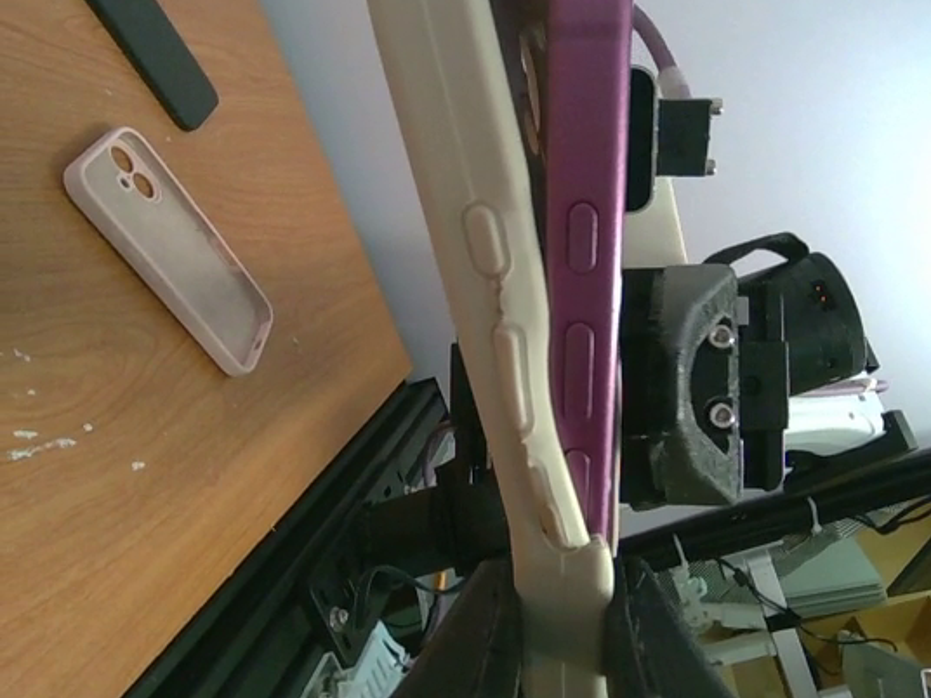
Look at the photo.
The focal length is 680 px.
Question: In the approach direction, what's the distance between the fingertips and the pale beige phone case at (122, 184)? Answer in centimeters. Return JSON.
Answer: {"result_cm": 31.4}

Question: Work out how the tool tip must move in its own frame to touch the purple phone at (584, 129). Answer in centimeters. Return JSON. Positive means right and up and forward.
Answer: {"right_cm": 0.2, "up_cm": 6.3, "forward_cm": 0.4}

Question: Should the end effector go left or right so it's aligned with the pale beige phone case? Return JSON.
Answer: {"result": "left"}

